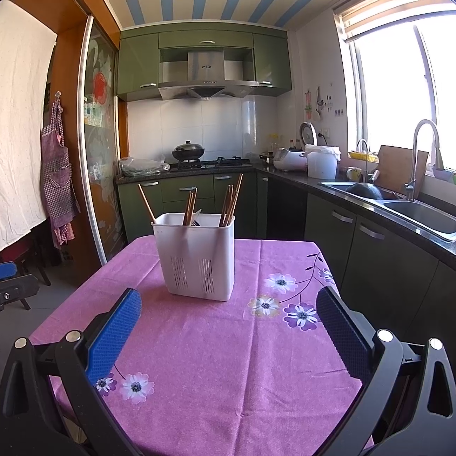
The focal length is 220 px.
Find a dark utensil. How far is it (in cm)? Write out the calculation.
Position in the image: (189, 151)
Edges: (171, 152), (204, 148)
Size in the image = sqrt((204 - 171)^2 + (152 - 148)^2) = 33 px
Real size ≈ 31.2 cm
Depth = focal length * real size / size in the image = 220 * 31.2 / 33 = 208.0 cm
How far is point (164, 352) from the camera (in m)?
0.290
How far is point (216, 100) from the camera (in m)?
2.098
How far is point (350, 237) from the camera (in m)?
0.788
